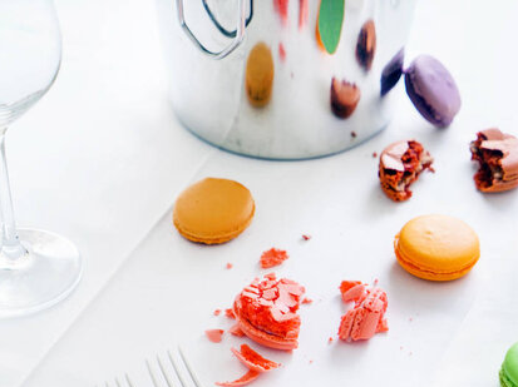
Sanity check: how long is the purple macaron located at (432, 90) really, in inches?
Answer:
1.8
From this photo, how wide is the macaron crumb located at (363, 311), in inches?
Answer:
1.2
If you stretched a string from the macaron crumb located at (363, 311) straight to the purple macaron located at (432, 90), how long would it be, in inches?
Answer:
7.9
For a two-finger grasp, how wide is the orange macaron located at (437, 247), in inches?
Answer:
1.9
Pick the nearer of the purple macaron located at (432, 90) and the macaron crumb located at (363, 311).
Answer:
macaron crumb
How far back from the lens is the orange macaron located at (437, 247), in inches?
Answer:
31.0
